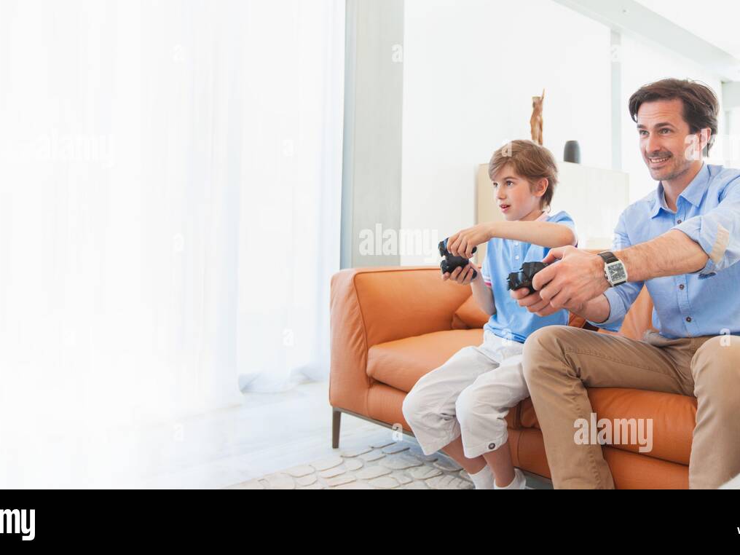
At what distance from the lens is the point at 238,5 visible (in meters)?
2.78

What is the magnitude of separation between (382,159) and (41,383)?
2.03 metres

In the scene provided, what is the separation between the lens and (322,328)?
3253mm

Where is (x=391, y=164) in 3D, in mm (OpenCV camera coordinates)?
(129, -666, 3400)

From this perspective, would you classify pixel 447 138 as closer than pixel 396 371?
No

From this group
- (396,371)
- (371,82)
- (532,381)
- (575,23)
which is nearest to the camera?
(532,381)

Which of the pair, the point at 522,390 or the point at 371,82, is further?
the point at 371,82

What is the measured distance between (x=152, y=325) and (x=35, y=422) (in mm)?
560

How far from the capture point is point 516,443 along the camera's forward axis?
5.13 feet

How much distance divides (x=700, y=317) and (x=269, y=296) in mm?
2132

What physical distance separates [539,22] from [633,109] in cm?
350

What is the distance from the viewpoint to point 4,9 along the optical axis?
2.16 metres

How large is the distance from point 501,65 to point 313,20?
166cm

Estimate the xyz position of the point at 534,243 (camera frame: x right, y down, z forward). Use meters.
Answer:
(0.43, -0.09, 1.49)

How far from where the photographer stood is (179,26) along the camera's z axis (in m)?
2.61

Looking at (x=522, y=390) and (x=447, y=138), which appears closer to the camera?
(x=522, y=390)

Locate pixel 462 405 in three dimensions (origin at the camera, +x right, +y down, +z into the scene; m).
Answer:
(0.24, 0.33, 1.47)

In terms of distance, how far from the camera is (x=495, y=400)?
4.75ft

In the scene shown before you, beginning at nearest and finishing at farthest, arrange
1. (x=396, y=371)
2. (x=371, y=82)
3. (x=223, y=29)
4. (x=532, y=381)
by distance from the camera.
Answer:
(x=532, y=381), (x=396, y=371), (x=223, y=29), (x=371, y=82)

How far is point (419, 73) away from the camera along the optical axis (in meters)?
3.65

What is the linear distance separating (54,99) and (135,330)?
962mm

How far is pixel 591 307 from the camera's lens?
1444 millimetres

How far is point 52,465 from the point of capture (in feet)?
6.46
